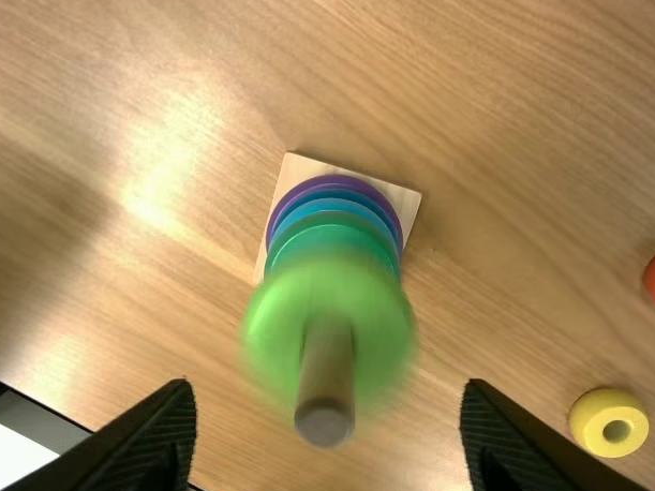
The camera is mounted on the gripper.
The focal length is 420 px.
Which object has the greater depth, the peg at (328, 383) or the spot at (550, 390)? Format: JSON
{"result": "spot at (550, 390)"}

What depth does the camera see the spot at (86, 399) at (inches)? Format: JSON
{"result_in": 12.2}

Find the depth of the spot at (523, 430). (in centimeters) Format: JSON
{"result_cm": 6.7}

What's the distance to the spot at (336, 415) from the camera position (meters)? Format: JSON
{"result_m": 0.089}

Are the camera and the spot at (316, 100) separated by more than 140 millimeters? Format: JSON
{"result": true}

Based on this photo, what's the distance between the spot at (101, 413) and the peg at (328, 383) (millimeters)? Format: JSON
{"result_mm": 294}

